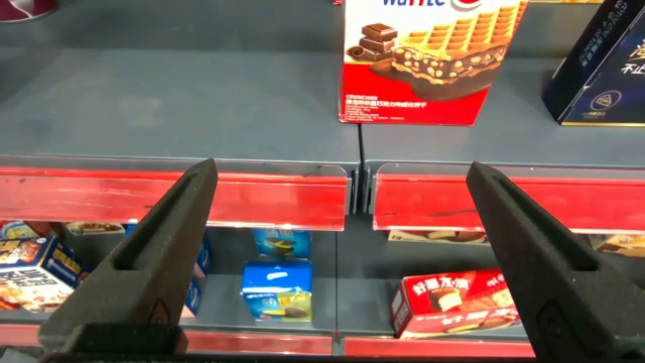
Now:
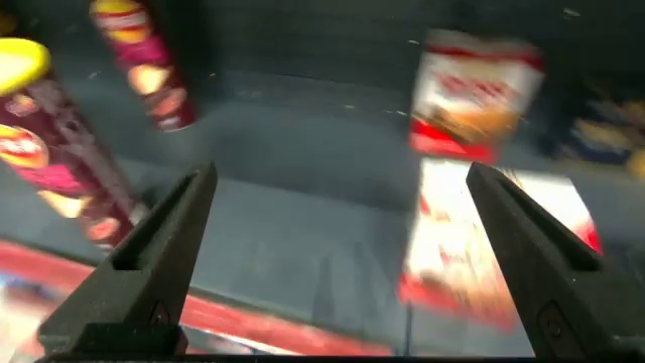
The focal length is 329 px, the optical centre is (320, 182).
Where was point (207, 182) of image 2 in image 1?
on the gripper
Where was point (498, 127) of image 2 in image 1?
out of view
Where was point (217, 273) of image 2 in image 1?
[88, 137]
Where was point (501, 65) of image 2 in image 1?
out of view
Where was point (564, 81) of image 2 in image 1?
out of view
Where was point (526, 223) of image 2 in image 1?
on the gripper
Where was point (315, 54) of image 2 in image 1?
out of view
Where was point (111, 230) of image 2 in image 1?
out of view
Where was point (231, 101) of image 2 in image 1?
out of view
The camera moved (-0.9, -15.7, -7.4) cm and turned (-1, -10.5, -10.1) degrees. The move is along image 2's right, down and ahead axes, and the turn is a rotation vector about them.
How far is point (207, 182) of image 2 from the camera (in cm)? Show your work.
Match in image 1: it moves with the camera, so can't triangulate
Estimated depth ~ 11.1 cm
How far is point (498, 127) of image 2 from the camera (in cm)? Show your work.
Match in image 1: out of view, so can't triangulate
Estimated depth ~ 41.7 cm
